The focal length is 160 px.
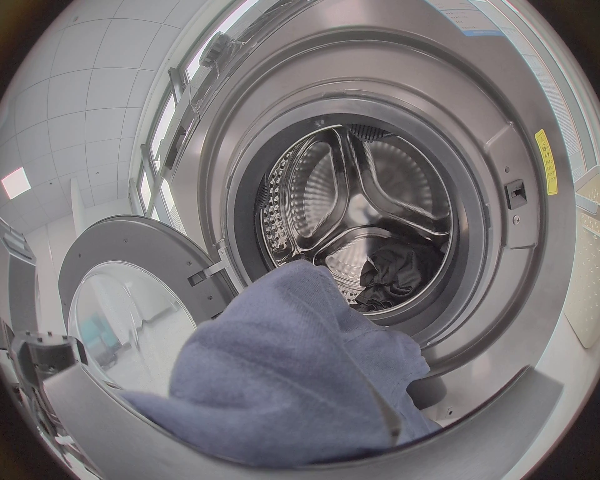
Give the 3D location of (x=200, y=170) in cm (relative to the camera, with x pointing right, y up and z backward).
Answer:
(-16.2, 11.0, -22.3)

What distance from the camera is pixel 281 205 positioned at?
503 mm

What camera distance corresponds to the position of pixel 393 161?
1.113ft

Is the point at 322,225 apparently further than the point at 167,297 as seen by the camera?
Yes

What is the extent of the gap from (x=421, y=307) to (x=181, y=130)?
18.35 inches

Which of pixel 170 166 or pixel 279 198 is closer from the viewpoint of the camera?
pixel 170 166

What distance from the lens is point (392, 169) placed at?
0.34 metres

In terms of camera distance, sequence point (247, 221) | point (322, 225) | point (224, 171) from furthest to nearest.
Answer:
1. point (322, 225)
2. point (247, 221)
3. point (224, 171)

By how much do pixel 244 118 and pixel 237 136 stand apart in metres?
0.03

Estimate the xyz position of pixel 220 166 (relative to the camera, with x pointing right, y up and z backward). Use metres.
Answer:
(-0.116, 0.104, -0.207)

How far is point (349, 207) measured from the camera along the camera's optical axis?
41.0cm

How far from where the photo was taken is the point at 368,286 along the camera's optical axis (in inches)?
13.38

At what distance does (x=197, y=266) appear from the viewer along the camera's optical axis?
23.6cm

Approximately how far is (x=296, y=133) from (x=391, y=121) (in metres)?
0.10

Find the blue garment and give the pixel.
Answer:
[293, 367]

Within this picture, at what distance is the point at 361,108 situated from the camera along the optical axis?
10.4 centimetres

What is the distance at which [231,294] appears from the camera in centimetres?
26.7

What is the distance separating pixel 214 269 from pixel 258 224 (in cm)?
11.1
